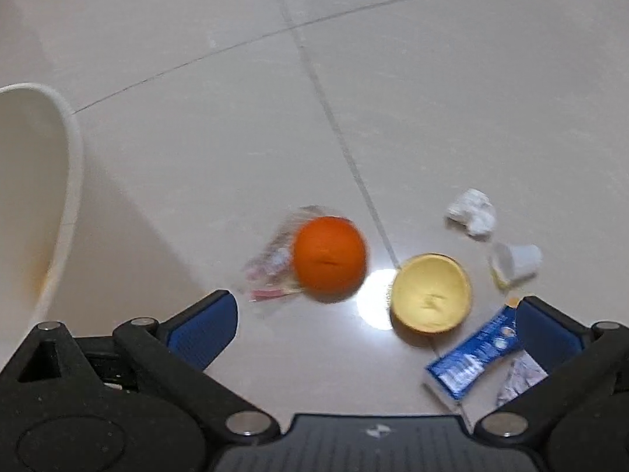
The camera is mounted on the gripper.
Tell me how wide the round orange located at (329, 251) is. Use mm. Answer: I'd say 72 millimetres.
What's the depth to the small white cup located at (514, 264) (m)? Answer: Roughly 0.41 metres from the viewpoint.
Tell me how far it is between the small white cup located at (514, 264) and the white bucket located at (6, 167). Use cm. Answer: Somewhere around 49 centimetres.
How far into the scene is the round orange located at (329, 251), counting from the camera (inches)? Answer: 16 inches.
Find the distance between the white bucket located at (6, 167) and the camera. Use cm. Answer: About 27 centimetres.
